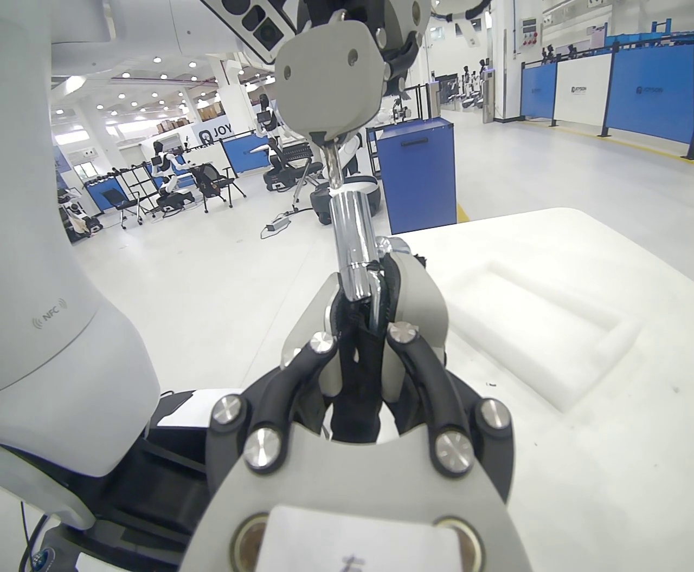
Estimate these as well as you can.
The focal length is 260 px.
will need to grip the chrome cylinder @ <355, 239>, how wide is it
Around 1.7 centimetres.

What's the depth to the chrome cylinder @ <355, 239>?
Around 11.5 centimetres.

